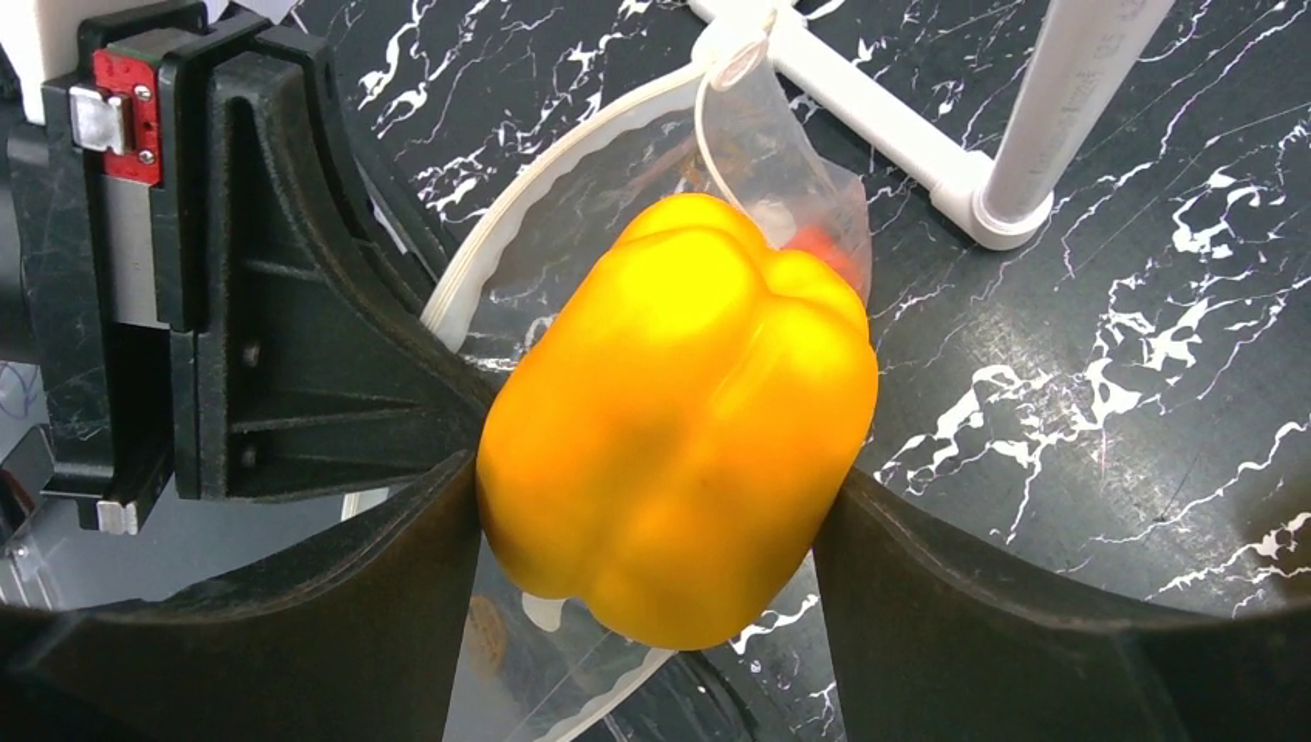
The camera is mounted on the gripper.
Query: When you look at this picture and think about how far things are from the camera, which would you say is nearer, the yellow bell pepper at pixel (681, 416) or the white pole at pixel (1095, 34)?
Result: yellow bell pepper
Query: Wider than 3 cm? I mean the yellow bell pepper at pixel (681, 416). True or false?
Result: true
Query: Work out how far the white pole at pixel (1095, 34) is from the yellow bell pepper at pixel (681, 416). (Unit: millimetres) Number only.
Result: 139
